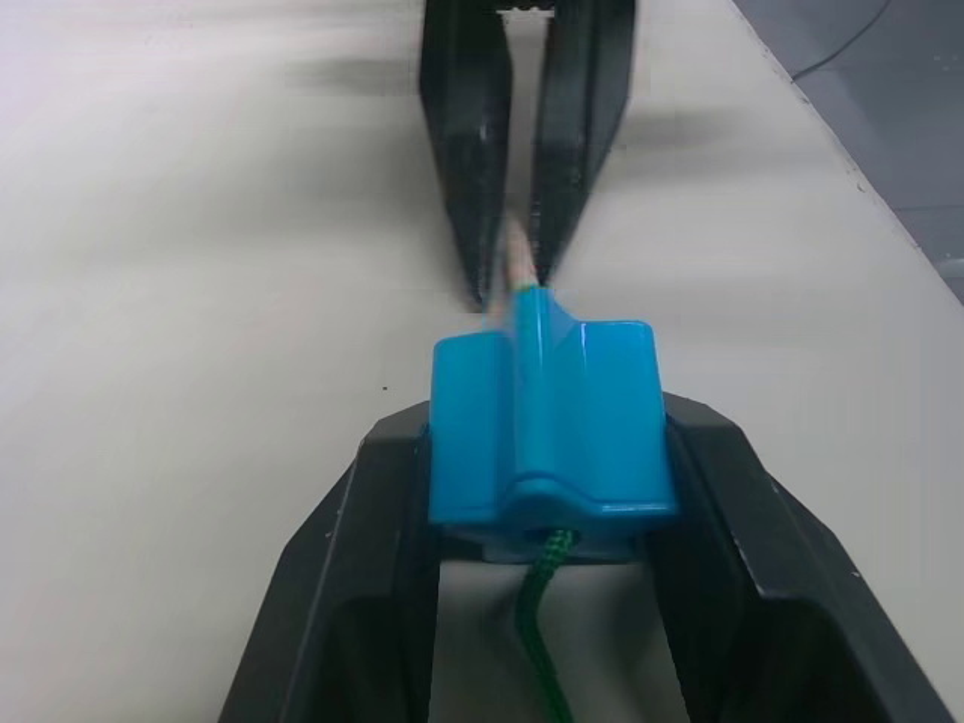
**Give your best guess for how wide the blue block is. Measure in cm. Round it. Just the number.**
3

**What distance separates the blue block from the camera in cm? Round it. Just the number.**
7

